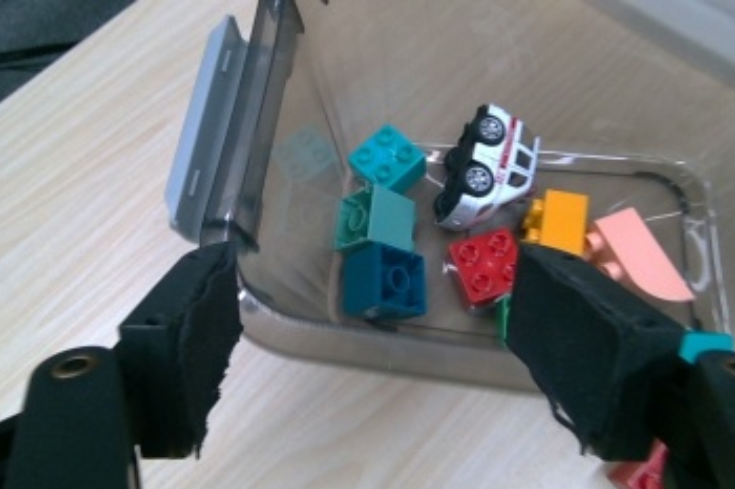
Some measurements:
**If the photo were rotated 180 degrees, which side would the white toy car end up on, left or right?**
left

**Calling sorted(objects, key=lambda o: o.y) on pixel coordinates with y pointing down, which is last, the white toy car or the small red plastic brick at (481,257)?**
the small red plastic brick

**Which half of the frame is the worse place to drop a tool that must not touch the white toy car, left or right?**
right

